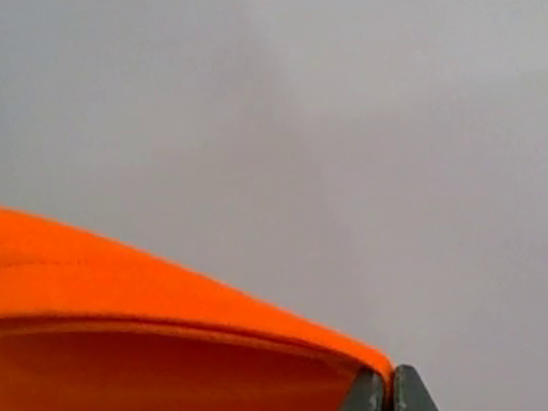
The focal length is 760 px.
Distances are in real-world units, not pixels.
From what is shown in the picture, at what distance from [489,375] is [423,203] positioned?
0.211 m

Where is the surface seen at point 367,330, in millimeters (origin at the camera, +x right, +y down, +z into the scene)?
(108, 145, 866)

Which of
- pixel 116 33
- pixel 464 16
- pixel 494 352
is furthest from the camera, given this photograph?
pixel 116 33

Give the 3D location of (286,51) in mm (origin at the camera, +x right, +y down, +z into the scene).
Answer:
(15, -158, 811)

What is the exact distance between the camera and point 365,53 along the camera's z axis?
2.539 feet

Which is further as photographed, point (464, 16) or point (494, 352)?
point (494, 352)

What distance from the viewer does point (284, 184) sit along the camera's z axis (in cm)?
85.9

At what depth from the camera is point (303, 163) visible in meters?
0.840

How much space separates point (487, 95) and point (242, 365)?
618 millimetres

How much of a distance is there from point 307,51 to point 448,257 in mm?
260

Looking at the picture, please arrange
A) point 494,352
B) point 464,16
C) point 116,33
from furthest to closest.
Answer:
point 116,33, point 494,352, point 464,16

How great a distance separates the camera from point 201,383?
175mm

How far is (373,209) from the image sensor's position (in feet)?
2.689

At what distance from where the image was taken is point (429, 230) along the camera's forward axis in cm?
79.7

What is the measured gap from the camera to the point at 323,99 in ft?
2.654

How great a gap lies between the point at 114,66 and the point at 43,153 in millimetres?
162

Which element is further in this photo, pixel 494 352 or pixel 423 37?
pixel 494 352

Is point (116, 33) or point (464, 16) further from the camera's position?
point (116, 33)

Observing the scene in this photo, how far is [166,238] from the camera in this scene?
37.48 inches

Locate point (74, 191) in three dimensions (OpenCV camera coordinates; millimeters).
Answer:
(-242, -14, 992)

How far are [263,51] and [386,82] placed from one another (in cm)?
13.8

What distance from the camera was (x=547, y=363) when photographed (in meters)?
0.779

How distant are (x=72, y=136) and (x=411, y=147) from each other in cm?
42.4
